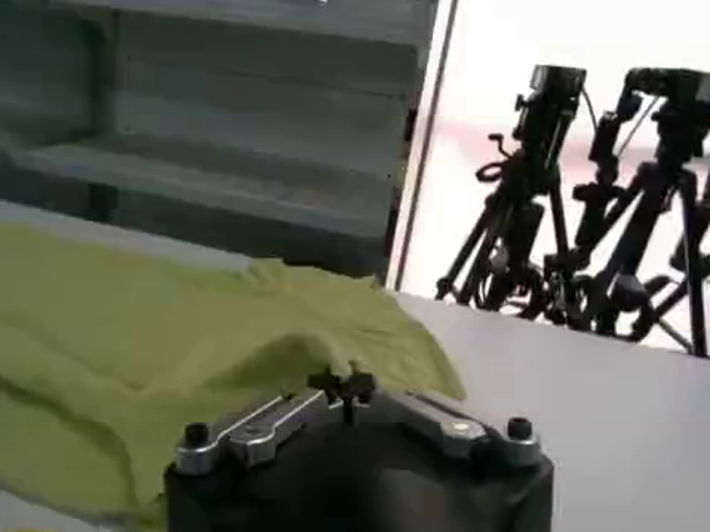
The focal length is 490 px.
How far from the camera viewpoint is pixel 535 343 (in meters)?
0.487

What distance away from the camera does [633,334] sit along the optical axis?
3.849ft

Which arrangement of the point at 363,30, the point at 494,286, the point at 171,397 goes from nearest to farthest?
1. the point at 171,397
2. the point at 363,30
3. the point at 494,286

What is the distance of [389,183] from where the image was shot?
1259 mm

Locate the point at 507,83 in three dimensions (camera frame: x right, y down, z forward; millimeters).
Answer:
(390, -466, 1288)

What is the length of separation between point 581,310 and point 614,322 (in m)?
0.098

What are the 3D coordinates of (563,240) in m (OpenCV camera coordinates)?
(0.438, -0.052, 1.055)

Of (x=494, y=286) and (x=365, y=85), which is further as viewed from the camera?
(x=365, y=85)

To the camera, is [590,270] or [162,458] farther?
[590,270]

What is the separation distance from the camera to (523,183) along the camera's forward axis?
0.969m

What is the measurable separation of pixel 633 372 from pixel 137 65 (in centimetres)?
139.5

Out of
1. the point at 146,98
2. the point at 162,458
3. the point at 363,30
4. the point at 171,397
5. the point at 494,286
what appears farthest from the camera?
the point at 146,98

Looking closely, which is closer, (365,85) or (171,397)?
(171,397)

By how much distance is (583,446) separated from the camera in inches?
13.92

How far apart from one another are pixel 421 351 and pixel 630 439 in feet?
0.556

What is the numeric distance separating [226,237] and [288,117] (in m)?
0.383

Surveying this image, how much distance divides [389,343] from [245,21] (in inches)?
29.28

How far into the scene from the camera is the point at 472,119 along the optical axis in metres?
1.298

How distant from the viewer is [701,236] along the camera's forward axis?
3.490 feet

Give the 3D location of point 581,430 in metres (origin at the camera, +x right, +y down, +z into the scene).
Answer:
(0.169, 0.123, 0.371)

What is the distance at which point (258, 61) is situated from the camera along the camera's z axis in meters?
1.273

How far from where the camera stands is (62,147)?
1.205 meters

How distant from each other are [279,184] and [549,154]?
1.861 feet
